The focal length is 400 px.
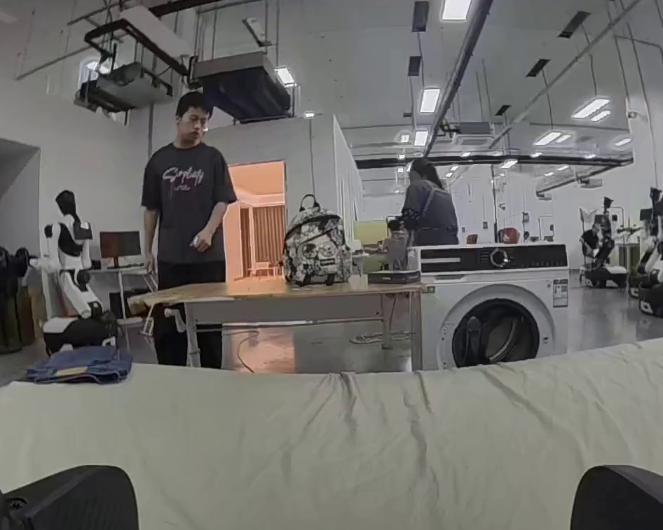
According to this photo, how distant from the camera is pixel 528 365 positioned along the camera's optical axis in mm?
818

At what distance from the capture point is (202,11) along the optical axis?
5.773m

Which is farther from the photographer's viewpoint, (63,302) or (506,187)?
(506,187)

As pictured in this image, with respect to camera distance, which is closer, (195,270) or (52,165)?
(195,270)

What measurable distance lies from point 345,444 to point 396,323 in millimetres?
902

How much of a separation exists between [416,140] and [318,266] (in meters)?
7.337

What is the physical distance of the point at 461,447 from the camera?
0.502 metres

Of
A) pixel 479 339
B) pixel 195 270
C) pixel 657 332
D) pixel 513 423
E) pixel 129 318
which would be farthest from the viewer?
pixel 129 318

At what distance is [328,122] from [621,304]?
5.222 m

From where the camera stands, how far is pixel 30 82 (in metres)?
4.773

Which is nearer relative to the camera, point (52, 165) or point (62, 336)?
point (62, 336)

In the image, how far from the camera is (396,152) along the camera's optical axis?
8.107 m

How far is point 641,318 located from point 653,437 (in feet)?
13.859

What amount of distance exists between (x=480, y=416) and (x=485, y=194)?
7334 millimetres

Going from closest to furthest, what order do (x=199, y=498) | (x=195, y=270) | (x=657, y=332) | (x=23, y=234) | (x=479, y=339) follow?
(x=199, y=498), (x=479, y=339), (x=195, y=270), (x=657, y=332), (x=23, y=234)

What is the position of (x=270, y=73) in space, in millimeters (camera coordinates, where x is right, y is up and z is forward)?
(-894, 2738, 5276)

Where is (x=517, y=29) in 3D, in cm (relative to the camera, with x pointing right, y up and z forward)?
(366.8, 476.6, 655.3)

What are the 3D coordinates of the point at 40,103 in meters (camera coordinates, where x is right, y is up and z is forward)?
(-3.751, 2.081, 3.998)

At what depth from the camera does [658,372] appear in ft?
2.007

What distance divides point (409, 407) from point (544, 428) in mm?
238

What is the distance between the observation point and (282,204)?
6832 mm

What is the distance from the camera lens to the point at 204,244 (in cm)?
203.7

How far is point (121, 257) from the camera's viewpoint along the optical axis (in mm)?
5101
